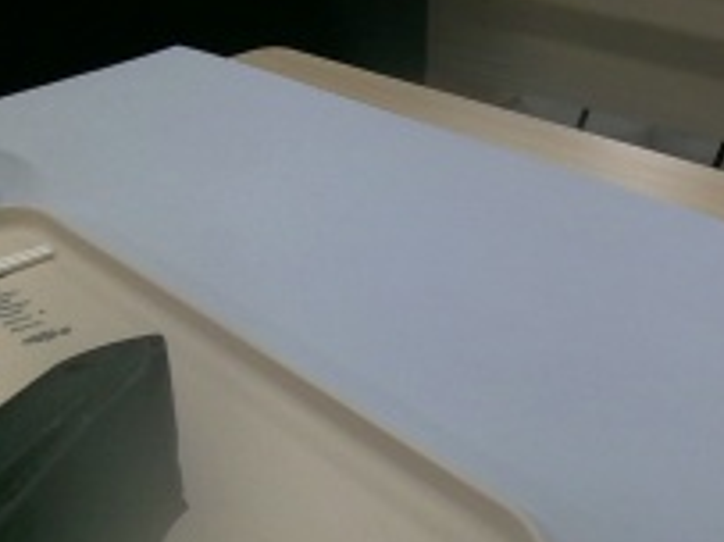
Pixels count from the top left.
The point at 444,472 appears at a camera distance of 9.9 inches.
For the point at 672,165 versus the point at 397,297, the deeper object is the point at 672,165.
Seen from the camera, the point at 654,279 lies at a depth of 13.9 inches.
Measured from the camera, the point at 704,233 sits behind the point at 255,454 by 4.2 inches.
The camera's distance to the point at 451,269 comes out to 14.8 inches.
Going straight from the point at 255,454 to the point at 654,279 covers 7.9 inches.
